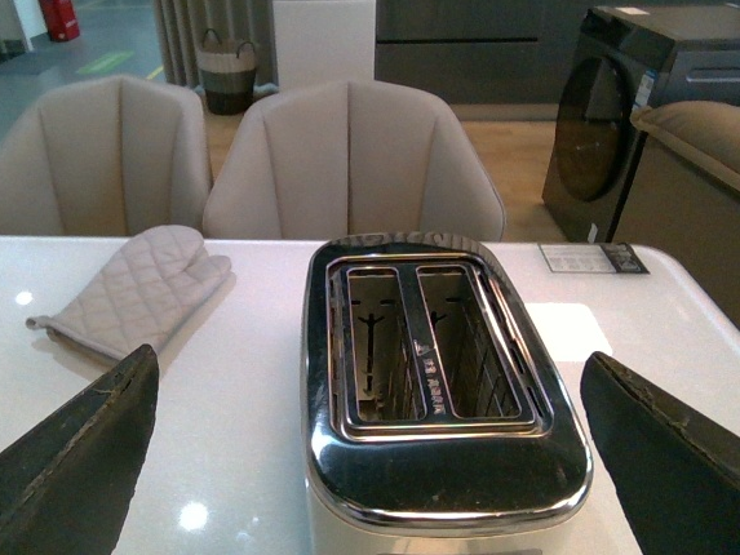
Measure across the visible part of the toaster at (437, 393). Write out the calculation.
True span ≈ 15.1 cm
Endpoints: (302, 393), (566, 393)
Span in pixels = 566 - 302 = 264 px
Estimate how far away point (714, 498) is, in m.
0.070
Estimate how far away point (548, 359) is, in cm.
31.8
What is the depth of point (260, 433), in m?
0.497
